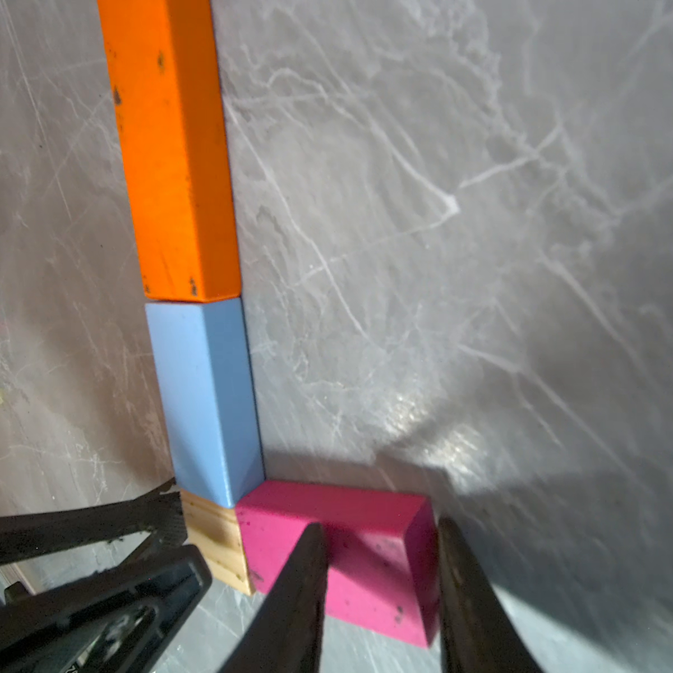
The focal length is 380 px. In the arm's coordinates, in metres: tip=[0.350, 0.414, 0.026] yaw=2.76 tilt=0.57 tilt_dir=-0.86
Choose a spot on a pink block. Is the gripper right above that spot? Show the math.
Pink block: pixel (377, 526)
Going straight down, the gripper lands at: (385, 543)
Gap right in the picture ~ -0.001 m
Gap up in the picture ~ 0.007 m
Picture right, in the arm's axes = (cos(yaw), sin(yaw)) = (cos(2.76), sin(2.76)) = (-0.928, 0.372)
Picture up, in the arm's axes = (-sin(yaw), cos(yaw)) = (-0.372, -0.928)
Move = gap right * picture right + gap up * picture up = -0.001 * (-0.928, 0.372) + 0.007 * (-0.372, -0.928) = (-0.002, -0.007) m
New position = tip + move = (0.350, 0.414) + (-0.002, -0.007) = (0.348, 0.407) m
Distance to move = sqrt((-0.002)**2 + (-0.007)**2) = 0.007 m
Lined up (within 0.02 m)? 0.007 < 0.02, so yes
